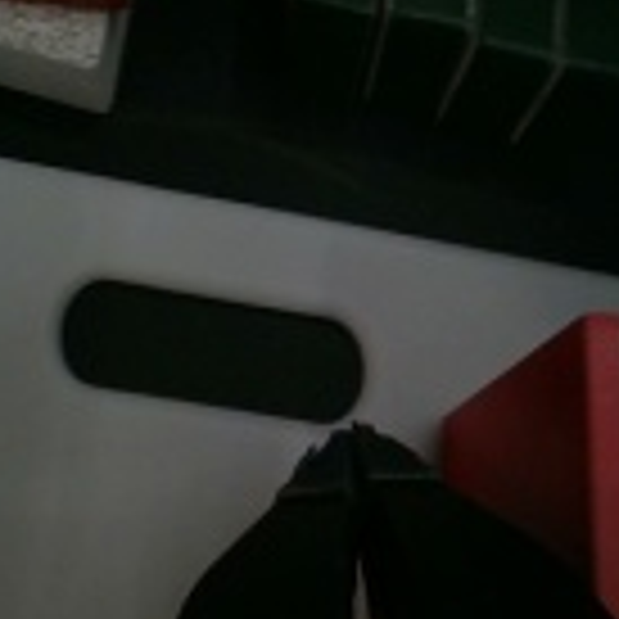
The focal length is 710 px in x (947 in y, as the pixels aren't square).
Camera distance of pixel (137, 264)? roughly 189 mm
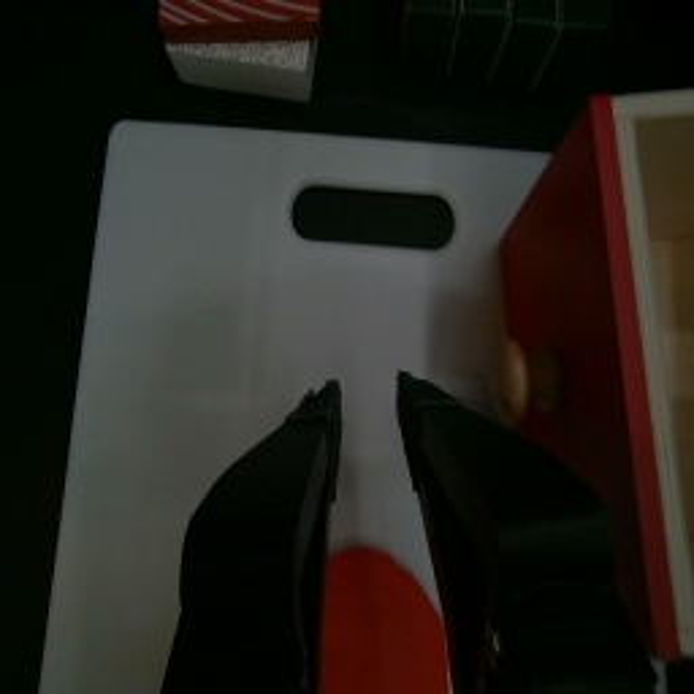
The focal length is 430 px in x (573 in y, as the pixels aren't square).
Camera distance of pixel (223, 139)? roughly 212 mm
